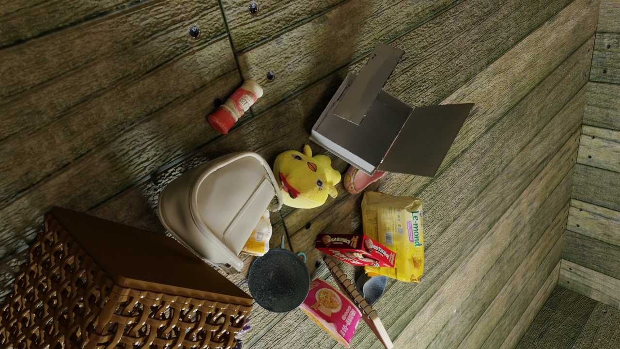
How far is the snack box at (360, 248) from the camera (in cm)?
108.5
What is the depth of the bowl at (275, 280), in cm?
96.4
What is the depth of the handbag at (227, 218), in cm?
77.0
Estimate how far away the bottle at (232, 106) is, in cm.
78.8
